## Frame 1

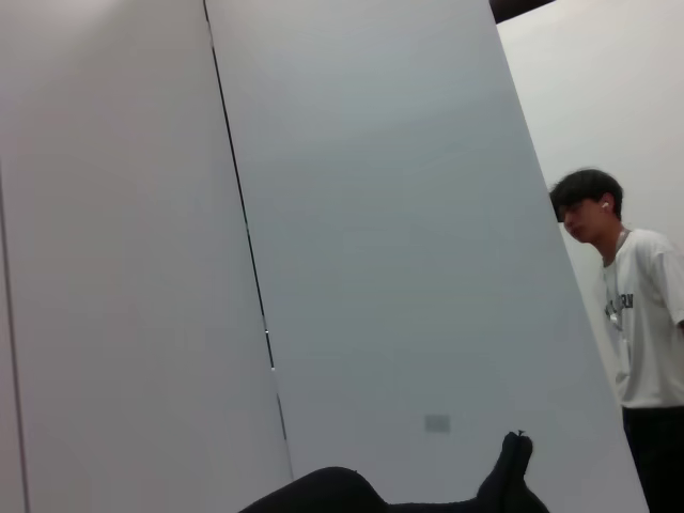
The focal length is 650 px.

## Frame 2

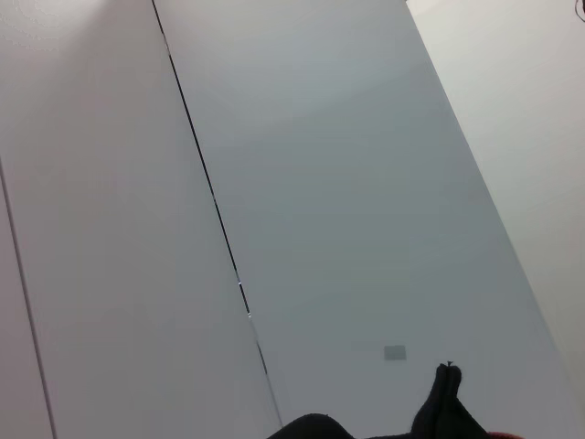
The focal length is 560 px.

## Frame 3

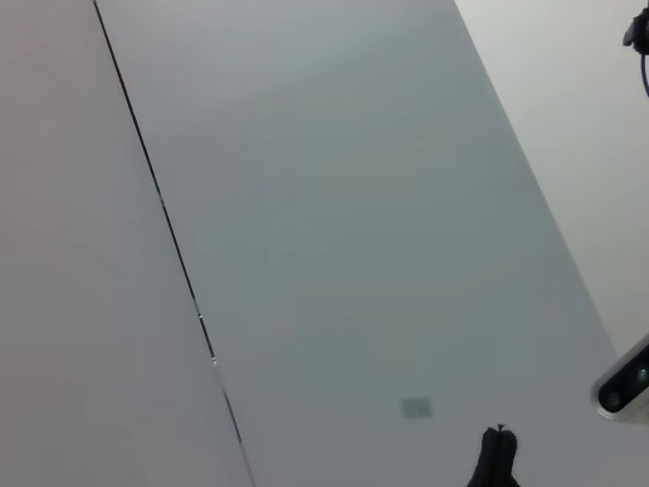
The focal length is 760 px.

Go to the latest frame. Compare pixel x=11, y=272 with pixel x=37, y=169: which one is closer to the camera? pixel x=11, y=272
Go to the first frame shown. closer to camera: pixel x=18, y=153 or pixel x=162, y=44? pixel x=18, y=153
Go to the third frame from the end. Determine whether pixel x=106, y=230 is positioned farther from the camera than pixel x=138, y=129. No.
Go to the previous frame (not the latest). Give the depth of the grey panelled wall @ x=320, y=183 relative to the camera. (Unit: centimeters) 90
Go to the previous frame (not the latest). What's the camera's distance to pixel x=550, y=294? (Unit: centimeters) 171
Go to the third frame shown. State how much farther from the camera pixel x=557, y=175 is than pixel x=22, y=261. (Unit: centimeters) 112
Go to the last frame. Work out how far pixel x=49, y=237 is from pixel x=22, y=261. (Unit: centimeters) 5
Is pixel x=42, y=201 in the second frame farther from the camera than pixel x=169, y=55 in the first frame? No.
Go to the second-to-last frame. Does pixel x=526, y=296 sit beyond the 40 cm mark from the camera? Yes.
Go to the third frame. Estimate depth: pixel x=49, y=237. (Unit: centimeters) 68
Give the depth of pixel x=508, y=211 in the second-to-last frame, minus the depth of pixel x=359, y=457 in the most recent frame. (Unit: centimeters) 97
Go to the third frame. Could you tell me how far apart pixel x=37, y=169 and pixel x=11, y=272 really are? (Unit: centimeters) 13
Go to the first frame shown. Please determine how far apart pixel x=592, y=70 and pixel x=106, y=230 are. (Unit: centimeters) 193
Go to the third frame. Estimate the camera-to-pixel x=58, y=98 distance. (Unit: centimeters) 80
